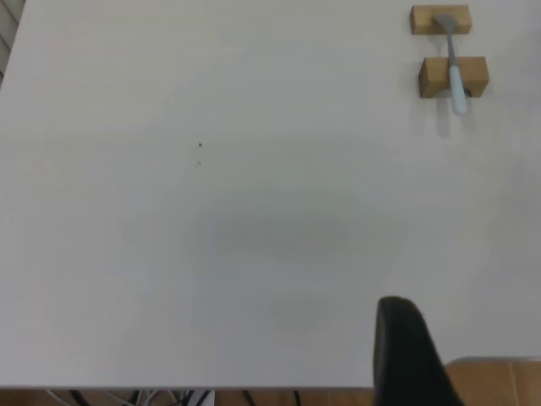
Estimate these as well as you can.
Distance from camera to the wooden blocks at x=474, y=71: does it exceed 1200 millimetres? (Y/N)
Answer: N
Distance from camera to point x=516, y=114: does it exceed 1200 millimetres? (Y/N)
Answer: N
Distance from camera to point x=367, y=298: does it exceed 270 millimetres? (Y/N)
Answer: Y
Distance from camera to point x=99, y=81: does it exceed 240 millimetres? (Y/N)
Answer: Y
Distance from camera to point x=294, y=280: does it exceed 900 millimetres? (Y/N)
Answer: N
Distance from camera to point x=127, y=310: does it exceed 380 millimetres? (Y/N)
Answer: Y
